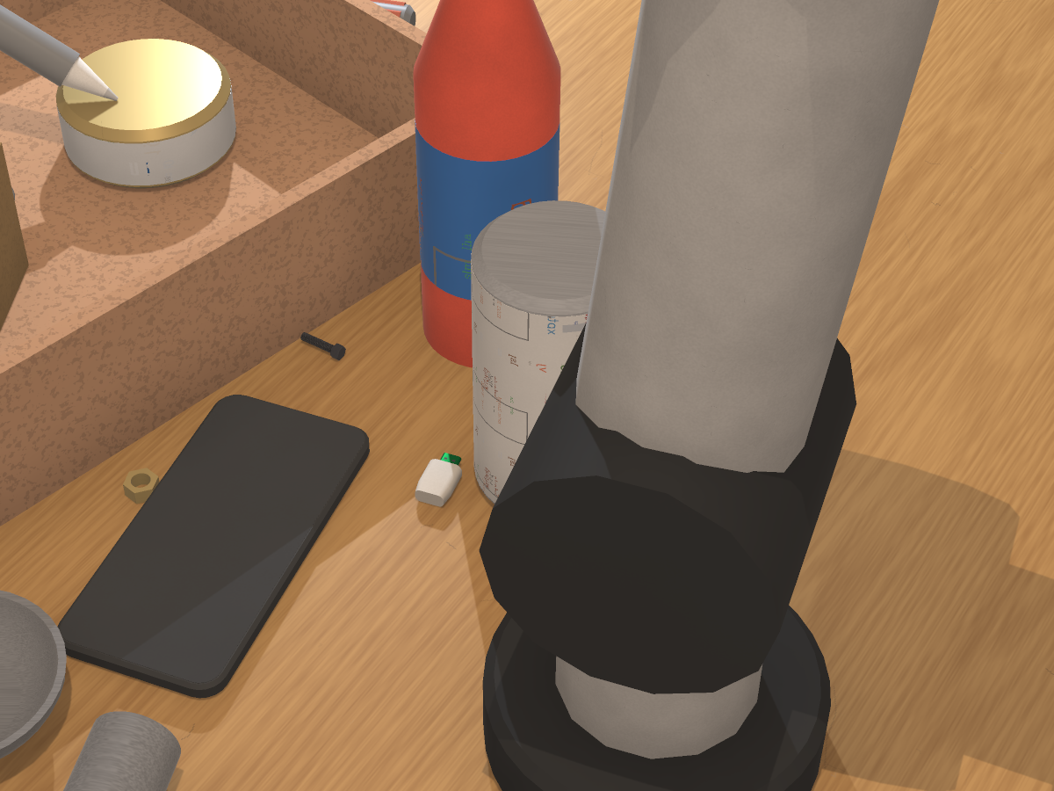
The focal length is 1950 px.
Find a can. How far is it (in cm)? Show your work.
Position in the image: (149, 114)
Edge pixels: (60, 124), (233, 102)
Span in pixels = sqrt((233 - 60)**2 + (124 - 102)**2) = 174 px
Physical span ~ 8.3 cm
Depth = focal length * physical span / span in pixels = 1950 * 8.3 / 174 = 93.0 cm
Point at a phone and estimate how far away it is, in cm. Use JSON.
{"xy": [214, 546], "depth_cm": 77.7}
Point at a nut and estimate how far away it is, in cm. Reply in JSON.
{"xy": [139, 480], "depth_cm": 81.0}
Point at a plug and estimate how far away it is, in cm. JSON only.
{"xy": [439, 480], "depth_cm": 80.5}
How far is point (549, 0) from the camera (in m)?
1.078
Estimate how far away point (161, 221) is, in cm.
93.2
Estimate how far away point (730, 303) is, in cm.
52.3
